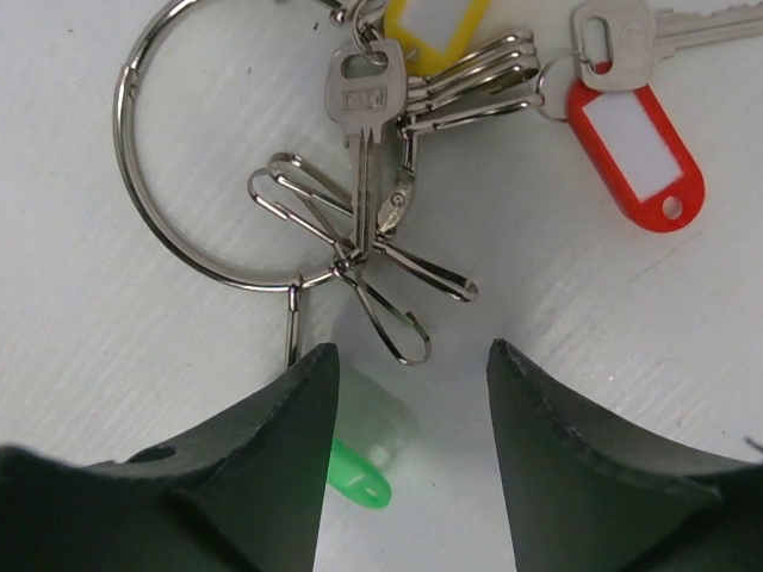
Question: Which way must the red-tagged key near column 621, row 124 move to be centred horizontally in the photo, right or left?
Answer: Left.

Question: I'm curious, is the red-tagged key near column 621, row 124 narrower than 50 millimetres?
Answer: Yes.

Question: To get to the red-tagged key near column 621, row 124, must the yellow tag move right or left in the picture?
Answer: Right.

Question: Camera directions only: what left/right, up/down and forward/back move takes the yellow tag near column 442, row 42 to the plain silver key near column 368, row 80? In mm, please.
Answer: 19 millimetres to the left, 8 millimetres down, 4 millimetres forward.

